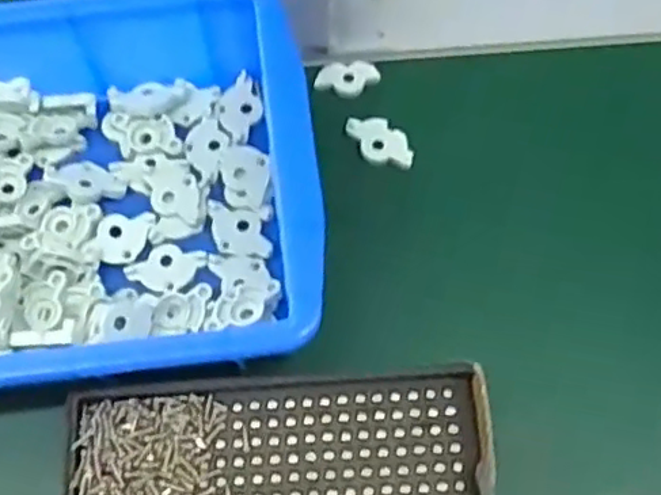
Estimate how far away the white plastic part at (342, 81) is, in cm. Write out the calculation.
Endpoints: (313, 82), (381, 77)
Real size ≈ 2.9 cm
Apparent size = sqrt((381 - 313)^2 + (82 - 77)^2) = 68 px
Focal length ≈ 790 px
Depth = focal length * real size / apparent size = 790 * 2.9 / 68 = 33.7 cm
